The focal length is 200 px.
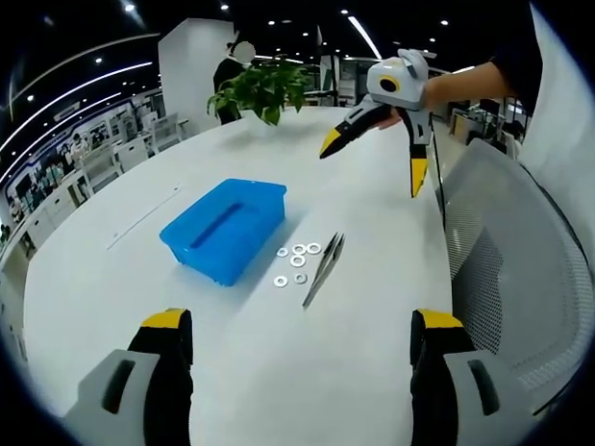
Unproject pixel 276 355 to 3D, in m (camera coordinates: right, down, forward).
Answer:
(-0.020, 0.124, 0.161)

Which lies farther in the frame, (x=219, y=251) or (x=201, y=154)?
(x=201, y=154)

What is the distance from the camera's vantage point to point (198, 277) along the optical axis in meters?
0.239

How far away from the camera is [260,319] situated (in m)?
0.193

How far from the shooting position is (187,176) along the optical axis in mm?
521

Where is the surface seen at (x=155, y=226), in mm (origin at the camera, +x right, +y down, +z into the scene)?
(-286, 7, 336)

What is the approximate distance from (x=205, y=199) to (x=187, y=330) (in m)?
0.253

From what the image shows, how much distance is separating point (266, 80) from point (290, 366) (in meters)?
0.759

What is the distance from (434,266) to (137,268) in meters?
0.445

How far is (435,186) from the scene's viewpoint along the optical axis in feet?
1.296

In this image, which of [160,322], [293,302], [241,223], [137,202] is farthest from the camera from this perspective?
[137,202]

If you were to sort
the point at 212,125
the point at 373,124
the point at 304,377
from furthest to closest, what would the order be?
the point at 212,125, the point at 373,124, the point at 304,377

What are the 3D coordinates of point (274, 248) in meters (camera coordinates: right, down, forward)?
(-0.032, 0.035, 0.277)

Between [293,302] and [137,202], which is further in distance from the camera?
[137,202]

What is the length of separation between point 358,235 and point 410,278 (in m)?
0.102

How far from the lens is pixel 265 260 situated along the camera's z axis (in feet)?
0.851

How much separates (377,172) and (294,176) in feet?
0.660

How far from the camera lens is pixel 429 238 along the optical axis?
26.7cm

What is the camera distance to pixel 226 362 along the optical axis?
15.3cm

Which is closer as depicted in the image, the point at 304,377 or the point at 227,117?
the point at 304,377

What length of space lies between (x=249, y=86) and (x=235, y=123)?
0.704 meters

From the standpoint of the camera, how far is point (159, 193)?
45.1 centimetres

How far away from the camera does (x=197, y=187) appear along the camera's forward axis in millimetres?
450
